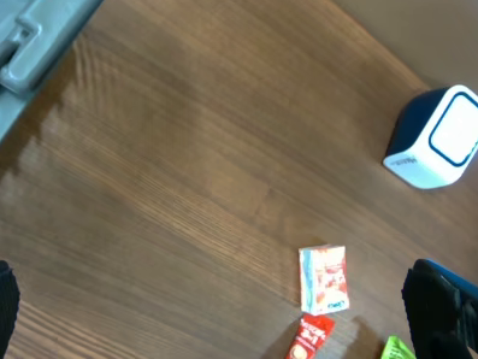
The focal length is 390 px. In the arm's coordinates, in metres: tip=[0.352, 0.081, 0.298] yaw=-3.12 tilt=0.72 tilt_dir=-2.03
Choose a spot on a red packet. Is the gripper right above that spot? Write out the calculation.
Red packet: at (314, 330)
Spot straight below the gripper: (90, 228)
Gap right in the picture ≈ 0.253 m
Gap up in the picture ≈ -0.116 m
Picture right, in the arm's axes = (cos(yaw), sin(yaw)) = (cos(-3.12), sin(-3.12)) = (-1.000, -0.022)
Picture up, in the arm's axes = (-sin(yaw), cos(yaw)) = (0.022, -1.000)
Move = gap right × picture right + gap up × picture up = 0.253 × (-1.000, -0.022) + (-0.116) × (0.022, -1.000) = (-0.256, 0.110) m
New position = tip + move = (0.352, 0.081) + (-0.256, 0.110) = (0.096, 0.191) m
Length of the move = √((-0.256)² + 0.110²) = 0.279 m
Lined up (within 0.02 m)? 0.279 ≥ 0.02, so no
